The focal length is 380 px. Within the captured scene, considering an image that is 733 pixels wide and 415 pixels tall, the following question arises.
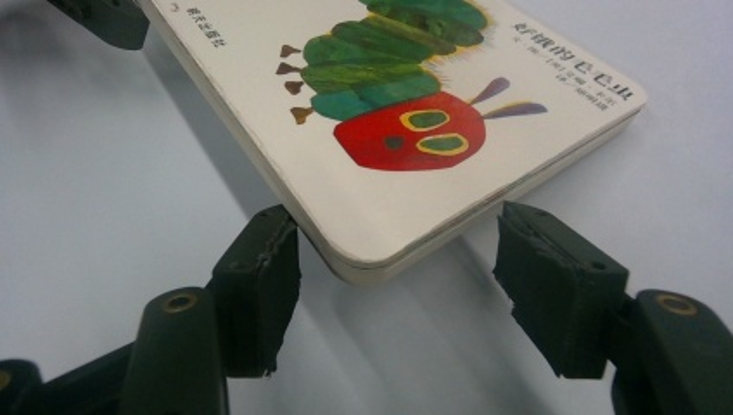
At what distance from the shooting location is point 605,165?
5.13 inches

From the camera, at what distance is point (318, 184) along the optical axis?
91mm

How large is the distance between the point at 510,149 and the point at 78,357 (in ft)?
0.481

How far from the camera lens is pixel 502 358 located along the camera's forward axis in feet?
0.344

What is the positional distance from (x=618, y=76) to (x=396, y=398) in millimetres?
128

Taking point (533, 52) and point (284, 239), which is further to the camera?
point (533, 52)

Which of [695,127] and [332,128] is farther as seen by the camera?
[695,127]

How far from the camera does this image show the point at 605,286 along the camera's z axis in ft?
0.211

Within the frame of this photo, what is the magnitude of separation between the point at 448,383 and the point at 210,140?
12.9 cm

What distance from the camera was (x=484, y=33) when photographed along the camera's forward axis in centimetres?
14.8

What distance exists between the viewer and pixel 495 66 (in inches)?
5.17

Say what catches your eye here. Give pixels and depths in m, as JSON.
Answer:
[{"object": "book", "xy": [407, 130], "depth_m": 0.103}]

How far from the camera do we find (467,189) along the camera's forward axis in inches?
3.66

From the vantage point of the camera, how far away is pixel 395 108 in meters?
0.110

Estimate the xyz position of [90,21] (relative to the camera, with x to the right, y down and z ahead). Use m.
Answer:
(-0.112, -0.075, 0.152)

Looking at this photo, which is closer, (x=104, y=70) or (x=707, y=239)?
(x=707, y=239)

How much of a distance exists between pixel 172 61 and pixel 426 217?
0.552ft

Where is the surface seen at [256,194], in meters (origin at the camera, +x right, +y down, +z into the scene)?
(-0.041, -0.005, 0.142)
